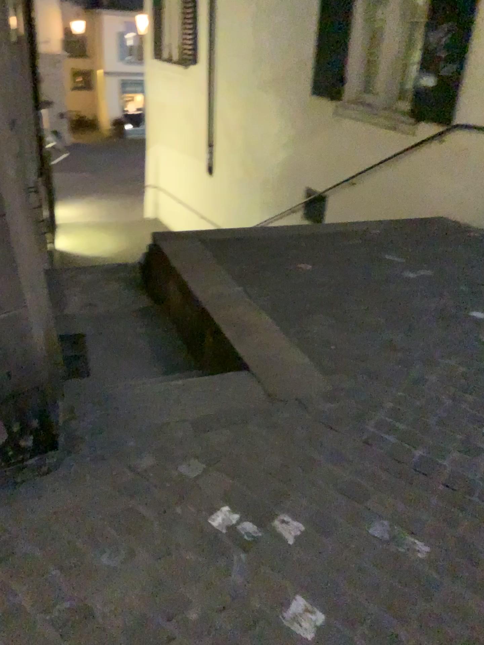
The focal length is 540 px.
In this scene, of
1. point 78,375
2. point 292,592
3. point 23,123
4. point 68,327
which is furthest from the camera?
point 68,327

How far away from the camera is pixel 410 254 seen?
4.25m

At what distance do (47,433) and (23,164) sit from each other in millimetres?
985

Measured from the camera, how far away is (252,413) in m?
2.28

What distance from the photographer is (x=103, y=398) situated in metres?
2.33

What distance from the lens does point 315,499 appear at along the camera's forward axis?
182 centimetres

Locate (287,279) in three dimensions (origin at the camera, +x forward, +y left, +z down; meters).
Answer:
(3.66, -0.32, -0.24)

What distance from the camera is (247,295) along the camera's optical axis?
340 cm

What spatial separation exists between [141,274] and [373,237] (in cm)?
209

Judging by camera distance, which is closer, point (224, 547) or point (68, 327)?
point (224, 547)

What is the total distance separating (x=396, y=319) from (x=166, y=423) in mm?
1590

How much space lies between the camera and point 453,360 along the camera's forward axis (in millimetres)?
2730

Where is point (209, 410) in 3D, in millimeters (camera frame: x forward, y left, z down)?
(2289, 136, 407)

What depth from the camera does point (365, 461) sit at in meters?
2.01

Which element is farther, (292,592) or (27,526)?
(27,526)

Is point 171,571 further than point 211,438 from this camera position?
No

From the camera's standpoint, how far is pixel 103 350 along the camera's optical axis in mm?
3666

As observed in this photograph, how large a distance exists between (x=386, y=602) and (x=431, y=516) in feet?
1.31

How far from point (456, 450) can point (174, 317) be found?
2451mm

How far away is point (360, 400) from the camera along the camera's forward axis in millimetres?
2375

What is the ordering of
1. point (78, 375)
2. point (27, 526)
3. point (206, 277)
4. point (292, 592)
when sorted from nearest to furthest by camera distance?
point (292, 592) < point (27, 526) < point (78, 375) < point (206, 277)

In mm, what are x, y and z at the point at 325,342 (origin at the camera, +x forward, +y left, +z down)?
(2855, -448, 145)

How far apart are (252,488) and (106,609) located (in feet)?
2.08
